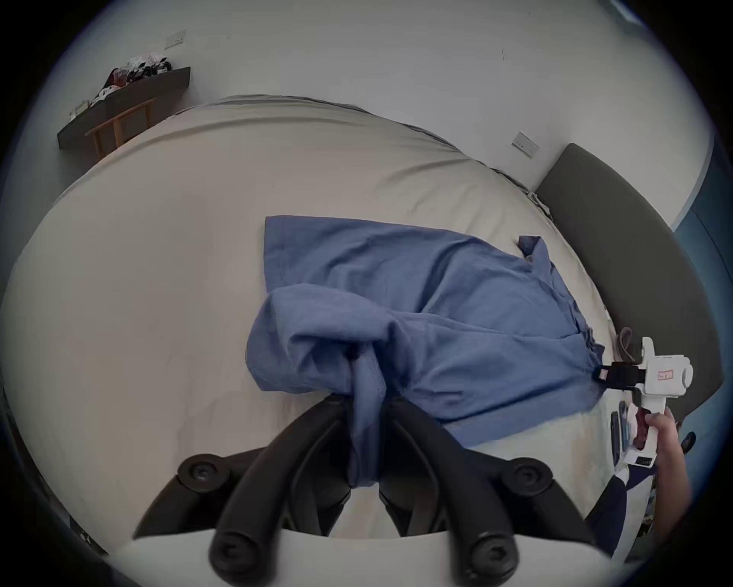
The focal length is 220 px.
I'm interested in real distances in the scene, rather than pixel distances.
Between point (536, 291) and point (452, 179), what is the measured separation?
37.6cm

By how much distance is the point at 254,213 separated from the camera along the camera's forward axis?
0.725 ft

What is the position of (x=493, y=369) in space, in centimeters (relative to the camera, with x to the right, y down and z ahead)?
(12.7, 7.6, 18.6)

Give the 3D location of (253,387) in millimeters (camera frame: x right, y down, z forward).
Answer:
(-78, 64, 128)

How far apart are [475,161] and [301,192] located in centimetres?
107.1

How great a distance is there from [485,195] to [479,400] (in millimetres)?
600

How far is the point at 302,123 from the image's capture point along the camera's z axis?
472 mm

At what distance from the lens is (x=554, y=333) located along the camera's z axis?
0.260m

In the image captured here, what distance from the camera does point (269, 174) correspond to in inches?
10.86

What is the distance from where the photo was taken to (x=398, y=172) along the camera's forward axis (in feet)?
1.332

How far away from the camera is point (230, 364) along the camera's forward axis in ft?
0.429

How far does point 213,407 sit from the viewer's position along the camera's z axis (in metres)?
0.110

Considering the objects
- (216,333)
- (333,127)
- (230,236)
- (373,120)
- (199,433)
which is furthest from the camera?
(373,120)

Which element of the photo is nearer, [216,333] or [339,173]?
[216,333]

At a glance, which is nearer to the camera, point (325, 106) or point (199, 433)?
point (199, 433)

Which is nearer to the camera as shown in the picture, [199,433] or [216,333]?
[199,433]

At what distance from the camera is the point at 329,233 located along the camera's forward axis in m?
0.224

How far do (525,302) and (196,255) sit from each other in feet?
1.417

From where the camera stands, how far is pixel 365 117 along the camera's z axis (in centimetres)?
74.8

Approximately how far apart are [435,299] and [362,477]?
0.179 meters

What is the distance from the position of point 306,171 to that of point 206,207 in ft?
0.556

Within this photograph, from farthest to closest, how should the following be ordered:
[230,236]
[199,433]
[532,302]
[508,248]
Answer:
[508,248] > [532,302] > [230,236] > [199,433]

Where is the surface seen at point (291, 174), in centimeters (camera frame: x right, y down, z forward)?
(-11.6, -18.5, 29.0)
